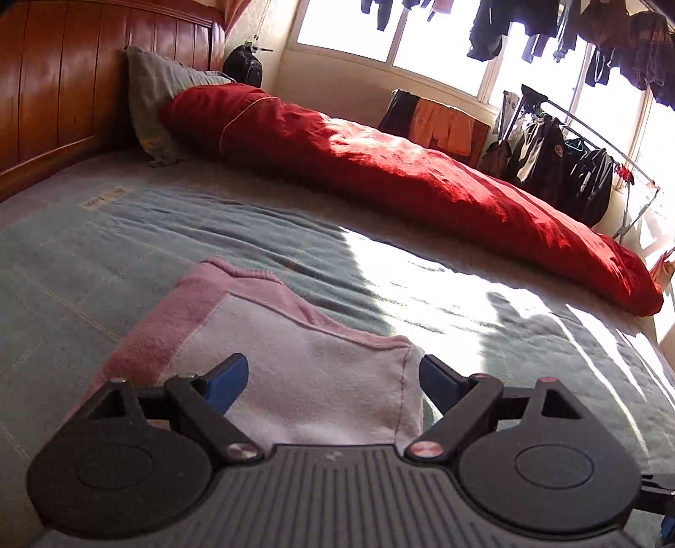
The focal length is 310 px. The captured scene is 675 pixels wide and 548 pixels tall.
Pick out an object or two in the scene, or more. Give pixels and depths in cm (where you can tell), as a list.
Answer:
- bed cover [105, 197]: 43.6 cm
- hanging clothes [561, 30]

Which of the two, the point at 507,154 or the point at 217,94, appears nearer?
the point at 217,94

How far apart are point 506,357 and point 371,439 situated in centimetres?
28.7

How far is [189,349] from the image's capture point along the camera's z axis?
0.192 m

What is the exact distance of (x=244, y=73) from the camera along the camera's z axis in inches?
50.01

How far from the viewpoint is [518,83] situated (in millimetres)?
1764

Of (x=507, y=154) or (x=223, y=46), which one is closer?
(x=223, y=46)

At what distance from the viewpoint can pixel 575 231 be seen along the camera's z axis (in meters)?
0.755

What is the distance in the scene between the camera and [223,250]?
1.308ft

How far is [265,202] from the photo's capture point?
0.578 meters

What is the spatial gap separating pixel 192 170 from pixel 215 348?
0.599 meters

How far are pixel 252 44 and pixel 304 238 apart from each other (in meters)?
1.658

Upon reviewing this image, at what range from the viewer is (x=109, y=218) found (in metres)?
0.385

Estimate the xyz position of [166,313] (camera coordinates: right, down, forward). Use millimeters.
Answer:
(-125, 22, 212)

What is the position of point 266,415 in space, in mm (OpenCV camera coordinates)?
(-42, 81, 178)

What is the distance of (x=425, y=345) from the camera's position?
0.352 m

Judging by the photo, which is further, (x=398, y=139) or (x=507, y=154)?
(x=507, y=154)

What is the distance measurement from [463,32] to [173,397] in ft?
8.579
